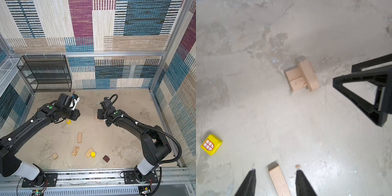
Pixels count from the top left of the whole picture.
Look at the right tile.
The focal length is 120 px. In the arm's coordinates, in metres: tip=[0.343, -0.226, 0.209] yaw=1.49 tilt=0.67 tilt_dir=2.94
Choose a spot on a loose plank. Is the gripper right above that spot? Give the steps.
Loose plank: pixel (280, 186)
Spot straight below the gripper: (266, 135)
Gap right in the picture ≈ 0.031 m
Gap up in the picture ≈ -0.093 m
Picture right, in the arm's axes = (cos(yaw), sin(yaw)) = (cos(1.49), sin(1.49)) = (0.081, 0.997)
Picture up, in the arm's axes = (-sin(yaw), cos(yaw)) = (-0.997, 0.081)
Move = gap right · picture right + gap up · picture up = 0.031 · (0.081, 0.997) + (-0.093) · (-0.997, 0.081) = (0.095, 0.023) m
Goal = tip + move = (0.343, -0.226) + (0.095, 0.023) = (0.438, -0.203) m
Distance to move = √(0.095² + 0.023²) = 0.098 m
Lined up (within 0.02 m)? 0.098 ≥ 0.02, so no
